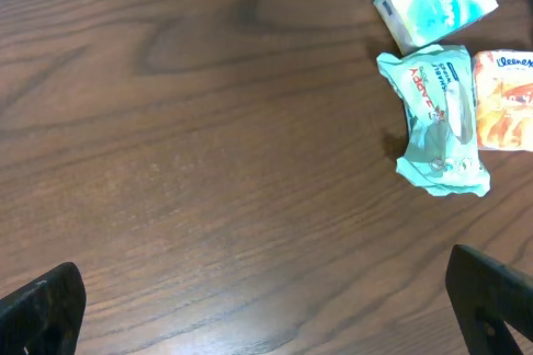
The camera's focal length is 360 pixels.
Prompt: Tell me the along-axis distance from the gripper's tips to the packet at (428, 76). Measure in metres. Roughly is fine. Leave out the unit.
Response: 0.19

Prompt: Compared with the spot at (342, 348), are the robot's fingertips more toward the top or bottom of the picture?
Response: top

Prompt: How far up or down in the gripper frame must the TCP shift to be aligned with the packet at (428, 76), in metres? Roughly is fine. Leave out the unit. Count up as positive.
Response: 0.02

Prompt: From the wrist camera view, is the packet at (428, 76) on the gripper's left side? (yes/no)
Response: no

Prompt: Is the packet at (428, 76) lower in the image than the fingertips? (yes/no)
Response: no

